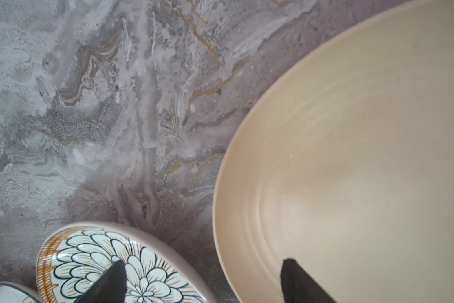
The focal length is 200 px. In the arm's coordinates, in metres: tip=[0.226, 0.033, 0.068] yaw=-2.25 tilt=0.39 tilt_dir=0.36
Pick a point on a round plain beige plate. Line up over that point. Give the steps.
Round plain beige plate: pixel (347, 189)
Going straight down, the gripper lands at: (216, 232)
Offset right in the picture ~ 0.074 m
Offset up in the picture ~ 0.025 m
Picture right, in the arm's axes = (cos(yaw), sin(yaw)) = (cos(-2.25), sin(-2.25)) = (-0.628, -0.778)
Picture up, in the arm's axes = (-sin(yaw), cos(yaw)) = (0.778, -0.628)
Move = offset right * picture right + offset up * picture up = 0.074 * (-0.628, -0.778) + 0.025 * (0.778, -0.628) = (-0.027, -0.073) m
Target = tip + move = (0.226, 0.033) + (-0.027, -0.073) = (0.199, -0.040) m
Length of the move = sqrt((-0.027)**2 + (-0.073)**2) = 0.078 m
Already lined up (within 0.02 m)? 0.078 >= 0.02, so no
